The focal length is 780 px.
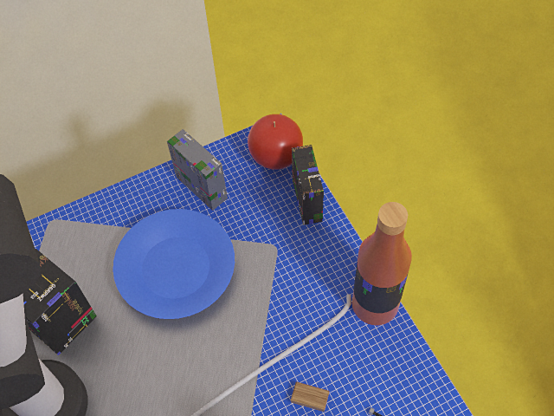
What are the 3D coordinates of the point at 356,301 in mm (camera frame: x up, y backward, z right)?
(-115, -960, 98)

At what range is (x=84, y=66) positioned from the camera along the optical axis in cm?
134.6

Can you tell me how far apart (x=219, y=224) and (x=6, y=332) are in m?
0.39

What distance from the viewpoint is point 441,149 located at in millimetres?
1838

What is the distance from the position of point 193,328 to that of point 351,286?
21.1cm

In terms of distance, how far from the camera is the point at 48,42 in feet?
4.16

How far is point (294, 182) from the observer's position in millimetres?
1065

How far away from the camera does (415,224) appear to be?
1739 mm

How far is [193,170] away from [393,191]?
855 mm

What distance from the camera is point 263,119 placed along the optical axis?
1067 millimetres

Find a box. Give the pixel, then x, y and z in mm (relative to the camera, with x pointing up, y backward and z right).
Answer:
[56,307], at (-115, -902, -256)

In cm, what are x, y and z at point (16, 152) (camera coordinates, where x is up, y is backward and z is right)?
(10.2, -143.9, -48.3)

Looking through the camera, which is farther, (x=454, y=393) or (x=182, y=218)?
(x=182, y=218)

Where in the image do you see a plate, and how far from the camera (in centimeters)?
(173,263), 102.8 centimeters

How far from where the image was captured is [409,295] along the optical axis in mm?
1654

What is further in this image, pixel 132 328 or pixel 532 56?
pixel 532 56

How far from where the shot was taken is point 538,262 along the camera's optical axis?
1.68 m

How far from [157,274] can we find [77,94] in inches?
20.20

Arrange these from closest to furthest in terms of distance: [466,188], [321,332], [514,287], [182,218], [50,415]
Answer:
1. [50,415]
2. [321,332]
3. [182,218]
4. [514,287]
5. [466,188]
